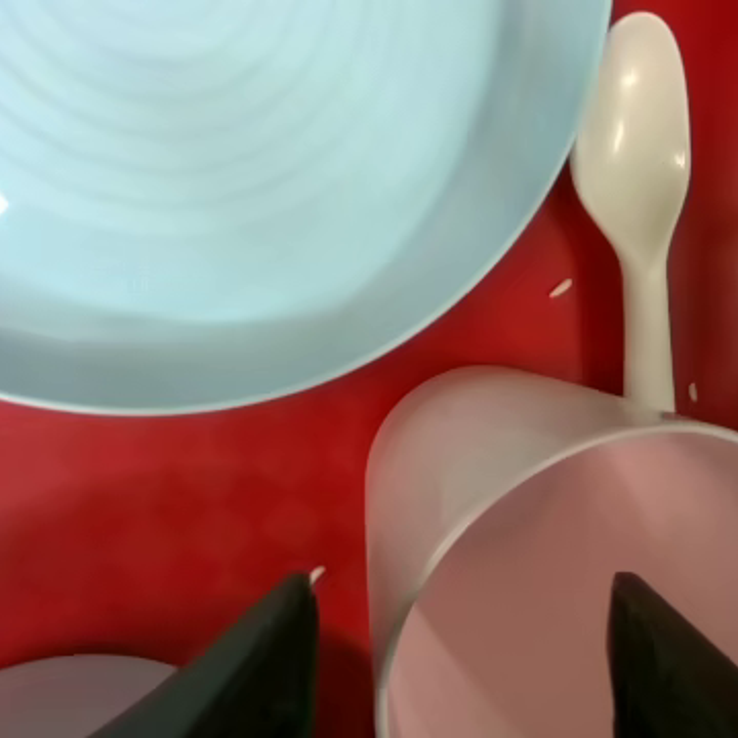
- Which side of the pink cup near column 716, row 519 is its near side to the gripper, left or right, as the camera sees it?
Options: left | right
- left
- Bucketing x into two bins where bin 0 is the left half, which does the part of the red tray near column 31, row 534 fall in, column 0 or column 1?
Options: column 0 | column 1
- column 0
- If you spun the picture half a turn, which of the pink cup near column 716, row 519 or the white spoon near column 634, row 140 would sit lower in the frame?
Options: the white spoon | the pink cup
- the white spoon
